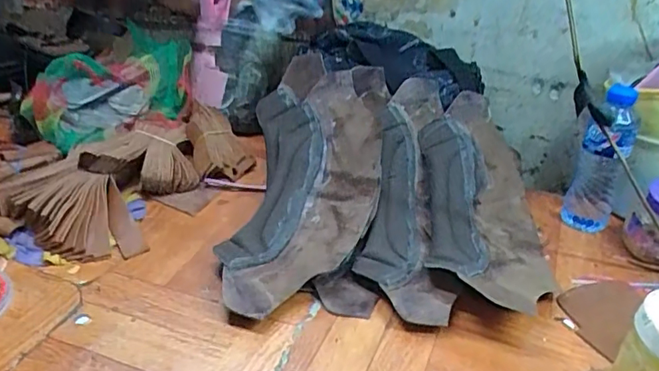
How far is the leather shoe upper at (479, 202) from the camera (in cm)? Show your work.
Endpoints: (462, 91), (531, 313)
Physical size ≈ 28.0 cm
Size in the image = √((531 - 462)² + (313 - 91)²) = 232 px
Focal length ≈ 530 px
Distance from the camera = focal length × physical size / size in the image = 530 × 28.0 / 232 = 64.0 cm
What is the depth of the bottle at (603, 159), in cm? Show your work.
Endpoints: (623, 85), (583, 232)
Physical size ≈ 18.9 cm
Size in the image = √((623 - 583)² + (232 - 85)²) = 152 px
Distance from the camera = focal length × physical size / size in the image = 530 × 18.9 / 152 = 65.9 cm
